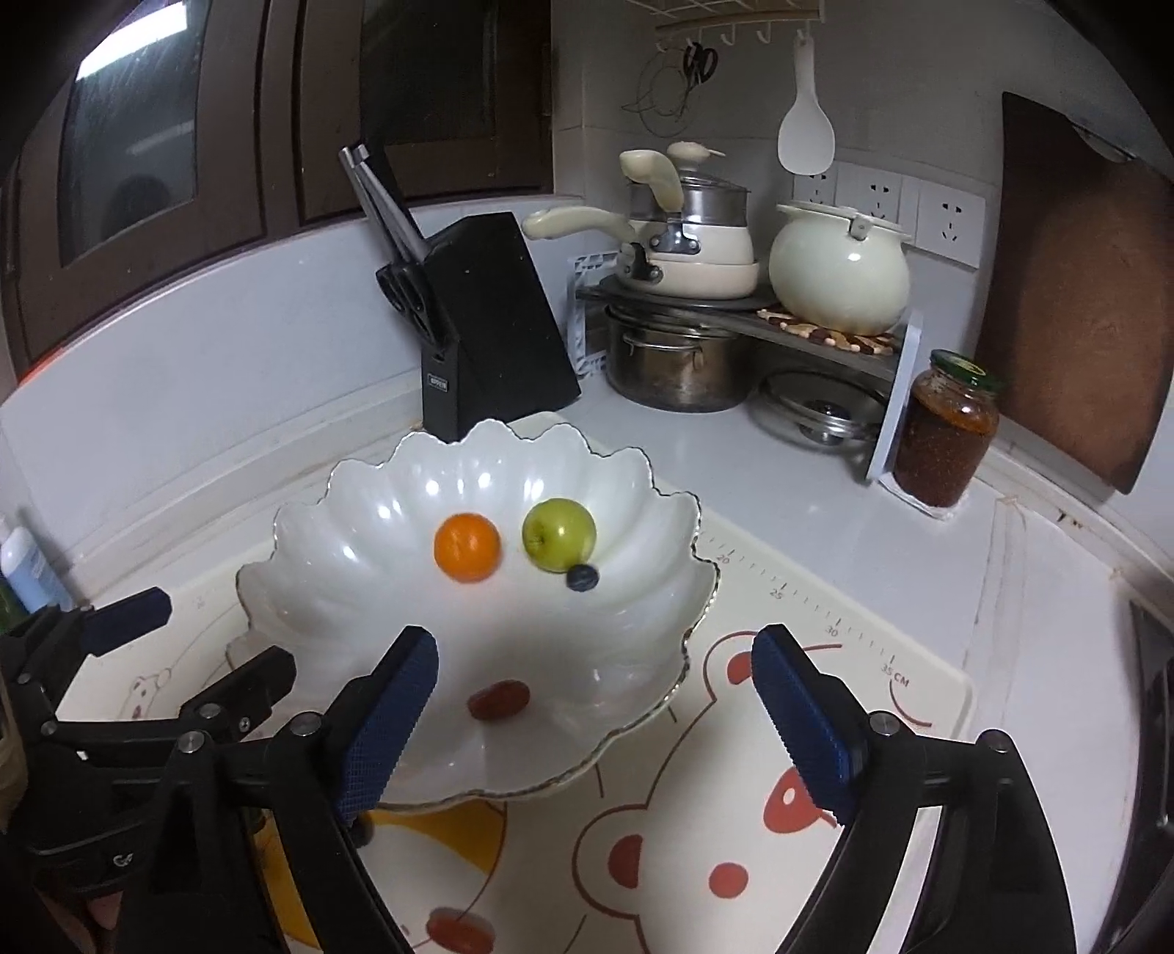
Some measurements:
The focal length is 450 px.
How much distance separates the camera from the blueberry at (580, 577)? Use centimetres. 28.5 cm.
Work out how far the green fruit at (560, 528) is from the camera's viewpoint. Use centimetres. 28.5 cm.
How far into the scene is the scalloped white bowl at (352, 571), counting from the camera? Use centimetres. 29.3 cm.
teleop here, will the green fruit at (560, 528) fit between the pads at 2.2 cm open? Nope.
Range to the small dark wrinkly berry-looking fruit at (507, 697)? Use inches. 8.5 in.
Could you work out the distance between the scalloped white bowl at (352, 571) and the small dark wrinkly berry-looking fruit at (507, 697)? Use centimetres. 16.0 cm.
